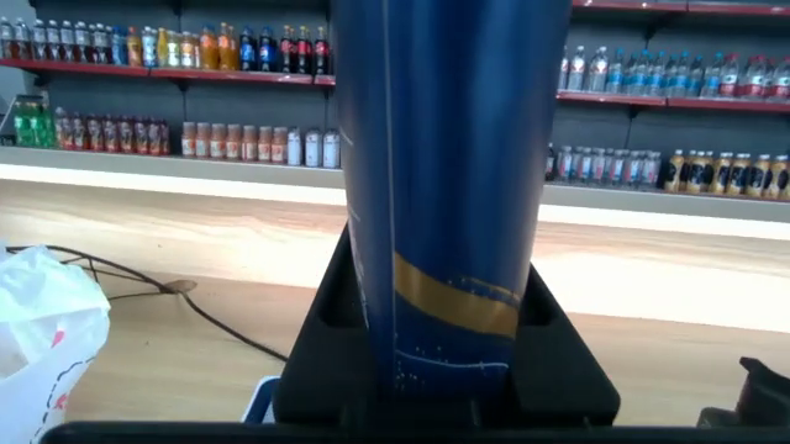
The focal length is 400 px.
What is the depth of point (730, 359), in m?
0.407
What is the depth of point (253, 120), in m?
2.077
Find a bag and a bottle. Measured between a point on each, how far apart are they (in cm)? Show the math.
Bag: at (53, 301), depth ≈ 26.3 cm
Bottle: at (248, 45), depth ≈ 181.8 cm
Offset in the image plane ≈ 96.1 cm
Depth offset = 181.8 - 26.3 = 155.5 cm
Straight-line distance = sqrt(offset in the image plane^2 + depth offset^2) = sqrt(96.1^2 + 155.5^2) = 182.8 cm
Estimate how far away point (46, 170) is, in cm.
53.2
